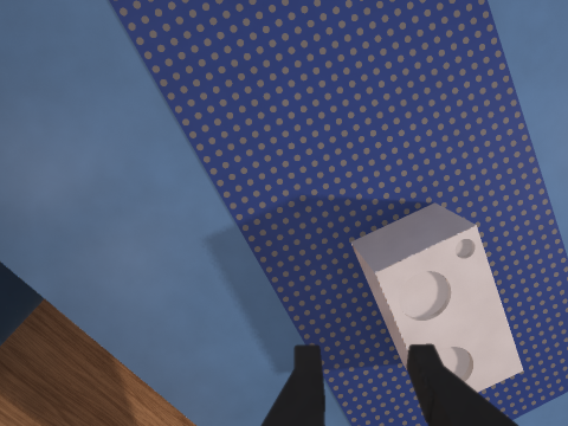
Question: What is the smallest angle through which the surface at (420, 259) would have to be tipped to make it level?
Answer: 1 degree.

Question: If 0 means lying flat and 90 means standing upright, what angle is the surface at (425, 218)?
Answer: 90 degrees.

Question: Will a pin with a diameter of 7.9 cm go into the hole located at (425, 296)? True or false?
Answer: False.

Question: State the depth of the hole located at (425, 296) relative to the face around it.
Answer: 0.5 cm.

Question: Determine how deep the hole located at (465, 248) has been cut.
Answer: 0.5 cm.

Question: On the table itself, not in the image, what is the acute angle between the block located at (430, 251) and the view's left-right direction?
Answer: 66 degrees.

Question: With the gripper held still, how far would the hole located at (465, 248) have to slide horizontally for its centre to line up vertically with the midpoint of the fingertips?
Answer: 14.7 cm.

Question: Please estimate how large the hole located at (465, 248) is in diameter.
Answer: 1.6 cm.

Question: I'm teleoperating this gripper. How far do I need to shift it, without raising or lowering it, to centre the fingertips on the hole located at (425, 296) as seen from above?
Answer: 14.0 cm.

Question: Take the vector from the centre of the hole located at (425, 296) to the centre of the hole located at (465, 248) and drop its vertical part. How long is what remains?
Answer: 4.7 cm.

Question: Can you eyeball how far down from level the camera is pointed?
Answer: 74 degrees.

